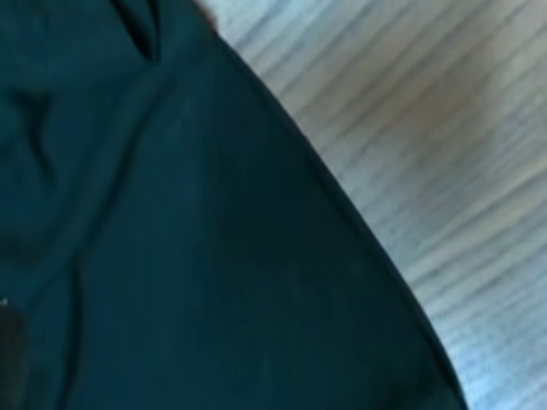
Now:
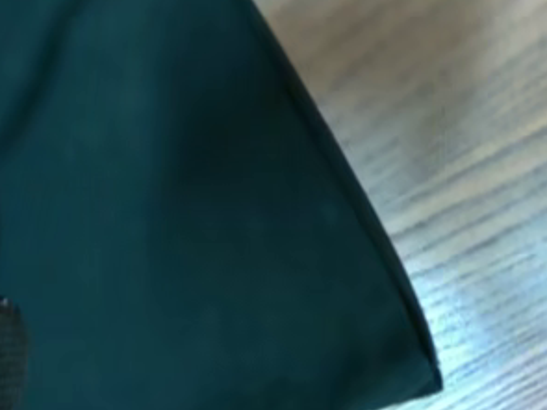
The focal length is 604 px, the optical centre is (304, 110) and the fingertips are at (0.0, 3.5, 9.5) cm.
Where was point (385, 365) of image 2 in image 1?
[417, 396]
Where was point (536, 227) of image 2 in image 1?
[531, 266]
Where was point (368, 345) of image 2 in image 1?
[400, 381]
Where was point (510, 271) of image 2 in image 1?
[515, 308]
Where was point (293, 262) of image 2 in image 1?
[331, 314]
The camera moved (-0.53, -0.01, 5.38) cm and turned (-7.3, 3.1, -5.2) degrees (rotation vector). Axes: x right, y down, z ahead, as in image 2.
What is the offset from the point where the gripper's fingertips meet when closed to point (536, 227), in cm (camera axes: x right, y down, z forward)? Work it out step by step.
Match in image 1: (531, 266)
Lens distortion: small
Corrected for the turn = (531, 266) rotated by (7.3, -3.1, 5.2) degrees = (478, 202)
Parallax in x = 478 - 536 = -58 px
Pixels from centre = 478 - 304 = 174 px
Depth = (focal length * move right - pixels from centre * move ahead) / parallax = (604 * (-0.53) - 174 * 5.38) / (-58) = (-320.12 - 936.12) / (-58) = -1256.24 / (-58) = 21.7 cm
Right of the camera = (x - centre x) * depth / focal length = (536 - 304) * 21.7 / 604 = 8.3 cm
Down from the camera = (y - centre y) * depth / focal length = (227 - 110) * 21.7 / 604 = 4.2 cm
Offset = (right, down, depth) - fingertips = (8.3, 4.2, 21.7) - (0.0, 3.5, 9.5) = (8.3, 0.7, 12.2) cm
Between the fingers? no
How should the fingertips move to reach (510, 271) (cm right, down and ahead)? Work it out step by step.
Match in image 1: (515, 308)
Lens distortion: small
Corrected for the turn = (515, 308) rotated by (7.3, -3.1, 5.2) degrees = (458, 239)
Parallax in x = 458 - 510 = -52 px
Pixels from centre = 458 - 304 = 154 px
Depth = (focal length * move right - pixels from centre * move ahead) / parallax = (604 * (-0.53) - 154 * 5.38) / (-52) = (-320.12 - 828.52) / (-52) = -1148.64 / (-52) = 22.1 cm
Right of the camera = (x - centre x) * depth / focal length = (510 - 304) * 22.1 / 604 = 7.5 cm
Down from the camera = (y - centre y) * depth / focal length = (271 - 110) * 22.1 / 604 = 5.9 cm
Offset = (right, down, depth) - fingertips = (7.5, 5.9, 22.1) - (0.0, 3.5, 9.5) = (7.5, 2.4, 12.6) cm
Between the fingers? no
